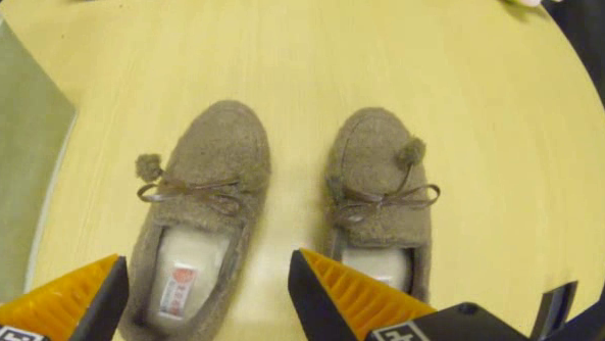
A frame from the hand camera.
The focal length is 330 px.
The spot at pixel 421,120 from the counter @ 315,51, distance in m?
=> approximately 0.157 m
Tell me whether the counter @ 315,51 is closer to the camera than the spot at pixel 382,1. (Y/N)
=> Y
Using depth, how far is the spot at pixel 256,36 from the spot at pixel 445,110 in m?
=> approximately 0.254 m
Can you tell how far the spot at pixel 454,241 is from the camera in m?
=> approximately 0.295 m
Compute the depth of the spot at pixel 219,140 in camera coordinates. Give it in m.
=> approximately 0.244 m
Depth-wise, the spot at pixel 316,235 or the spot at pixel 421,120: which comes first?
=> the spot at pixel 316,235
